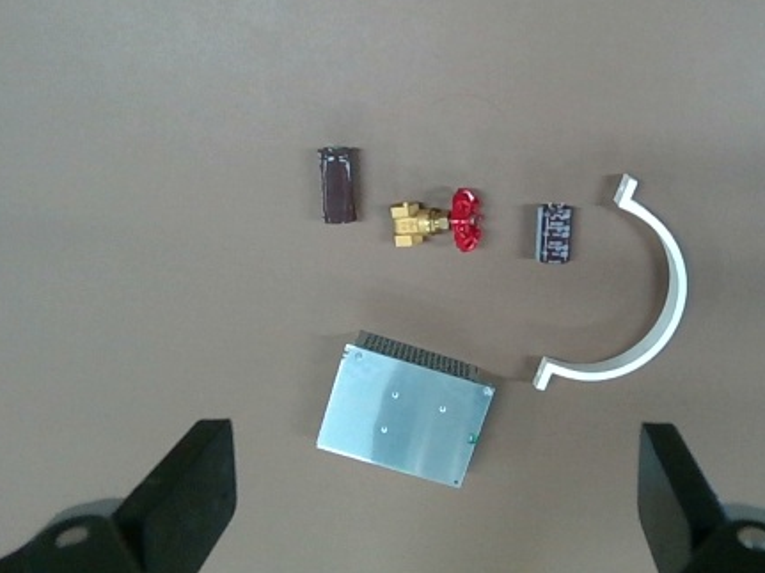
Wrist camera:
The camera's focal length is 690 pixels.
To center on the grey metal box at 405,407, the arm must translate left.
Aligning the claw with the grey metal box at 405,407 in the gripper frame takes 2.1 inches left and 5.8 inches down.
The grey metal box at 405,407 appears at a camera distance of 22.8 inches.
